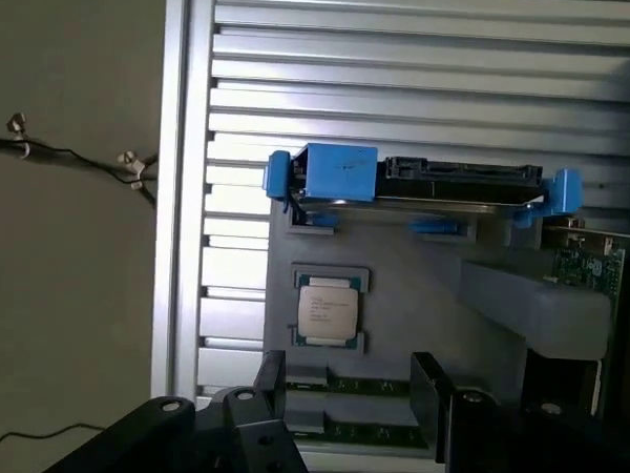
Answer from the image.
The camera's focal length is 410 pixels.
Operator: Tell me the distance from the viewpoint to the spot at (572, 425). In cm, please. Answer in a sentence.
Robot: The distance from the camera to the spot at (572, 425) is 8.6 centimetres.
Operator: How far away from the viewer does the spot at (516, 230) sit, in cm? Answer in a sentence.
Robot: The photo places the spot at (516, 230) at a depth of 28.8 centimetres.
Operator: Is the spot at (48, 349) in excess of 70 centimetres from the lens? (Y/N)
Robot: Y
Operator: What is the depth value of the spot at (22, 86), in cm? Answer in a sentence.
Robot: The scene depth at the spot at (22, 86) is 113.8 centimetres.
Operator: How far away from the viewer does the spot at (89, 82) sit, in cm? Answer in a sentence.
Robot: The photo places the spot at (89, 82) at a depth of 112.7 centimetres.
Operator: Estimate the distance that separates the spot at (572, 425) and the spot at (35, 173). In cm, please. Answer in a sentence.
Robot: The segment joining the spot at (572, 425) and the spot at (35, 173) has a length of 136.9 centimetres.
